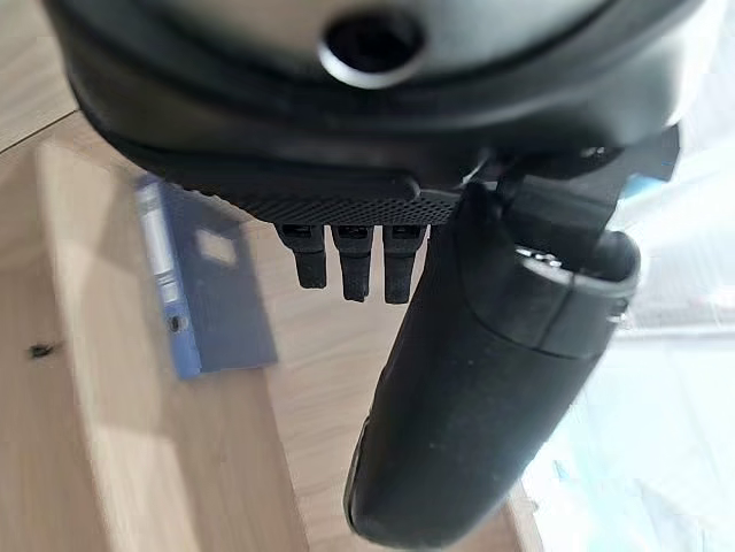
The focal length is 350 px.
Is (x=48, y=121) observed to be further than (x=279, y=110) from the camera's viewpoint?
Yes

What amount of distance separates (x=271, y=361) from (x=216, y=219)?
257mm

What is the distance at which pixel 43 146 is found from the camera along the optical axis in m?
0.365

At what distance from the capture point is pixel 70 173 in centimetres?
37.9

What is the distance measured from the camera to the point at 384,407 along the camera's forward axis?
86mm

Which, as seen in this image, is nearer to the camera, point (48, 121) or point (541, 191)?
point (541, 191)

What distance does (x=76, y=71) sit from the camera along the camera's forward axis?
0.051 metres

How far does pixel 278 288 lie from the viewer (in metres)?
0.663

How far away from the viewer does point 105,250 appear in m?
0.388

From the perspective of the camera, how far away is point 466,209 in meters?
0.068

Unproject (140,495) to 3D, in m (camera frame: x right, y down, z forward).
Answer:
(-0.233, 0.197, 0.335)

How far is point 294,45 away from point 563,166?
46mm

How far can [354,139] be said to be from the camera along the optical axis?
0.059 m

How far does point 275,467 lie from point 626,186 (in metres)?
0.647

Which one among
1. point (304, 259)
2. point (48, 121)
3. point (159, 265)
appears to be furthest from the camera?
point (159, 265)

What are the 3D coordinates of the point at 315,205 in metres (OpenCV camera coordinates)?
(-0.019, -0.023, 0.096)

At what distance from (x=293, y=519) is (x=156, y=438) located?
0.319 m

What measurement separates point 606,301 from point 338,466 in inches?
25.72

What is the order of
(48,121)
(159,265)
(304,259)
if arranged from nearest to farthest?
(304,259)
(48,121)
(159,265)

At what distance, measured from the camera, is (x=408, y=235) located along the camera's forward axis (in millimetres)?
130

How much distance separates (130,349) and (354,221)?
390 millimetres

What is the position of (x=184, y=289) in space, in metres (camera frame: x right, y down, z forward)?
(-0.250, 0.000, 0.438)

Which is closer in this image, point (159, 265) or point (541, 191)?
point (541, 191)
